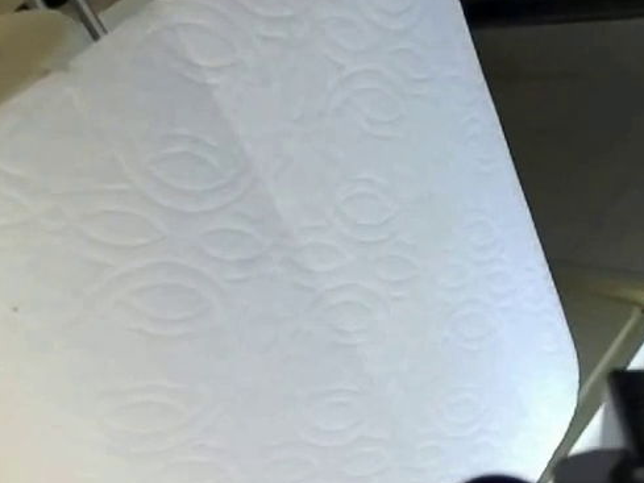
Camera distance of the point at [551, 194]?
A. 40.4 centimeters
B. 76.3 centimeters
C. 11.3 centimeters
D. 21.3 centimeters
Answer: B.
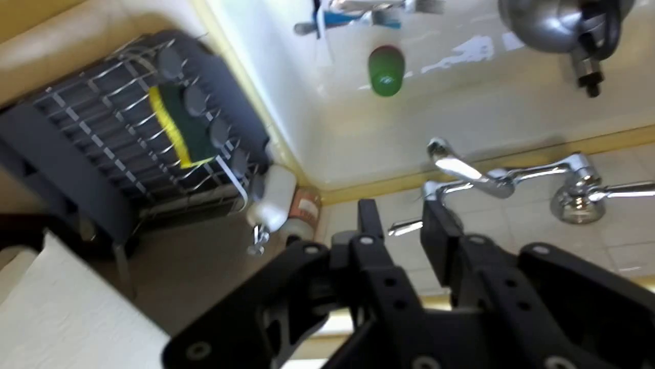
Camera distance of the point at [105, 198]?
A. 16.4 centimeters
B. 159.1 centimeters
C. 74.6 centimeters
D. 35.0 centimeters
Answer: C.
